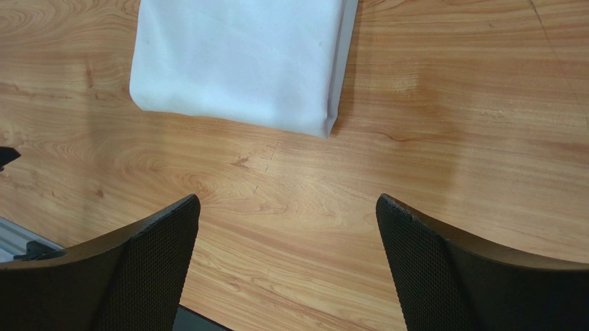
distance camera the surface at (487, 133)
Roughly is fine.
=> Depth: 22 cm.
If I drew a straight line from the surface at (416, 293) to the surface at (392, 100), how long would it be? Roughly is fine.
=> Straight line: 18 cm.
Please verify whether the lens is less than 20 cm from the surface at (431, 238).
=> yes
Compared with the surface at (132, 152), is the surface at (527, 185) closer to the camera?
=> yes
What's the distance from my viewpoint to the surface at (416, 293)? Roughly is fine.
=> 10 cm from the camera.
